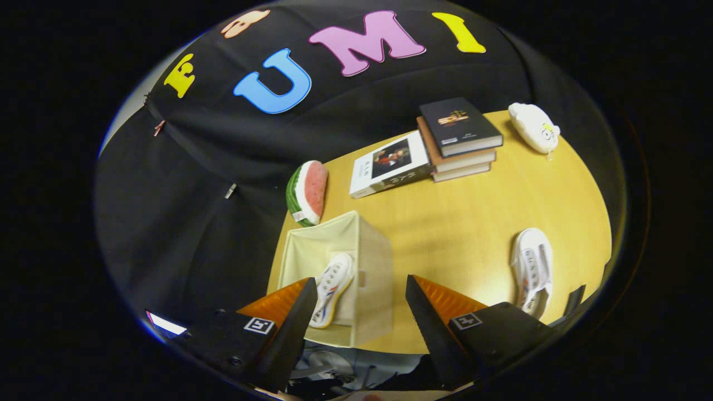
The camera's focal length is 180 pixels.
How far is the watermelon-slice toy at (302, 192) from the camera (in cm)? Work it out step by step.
Real size ≈ 13.9 cm
Opposite edges: (286, 190), (325, 195)
Size in the image = √((325 − 286)² + (195 − 190)²) = 39 px
Depth = focal length × real size ÷ size in the image = 180 × 13.9 ÷ 39 = 64.2 cm
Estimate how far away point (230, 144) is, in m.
0.683
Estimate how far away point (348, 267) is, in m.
0.422
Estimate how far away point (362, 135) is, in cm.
77.5
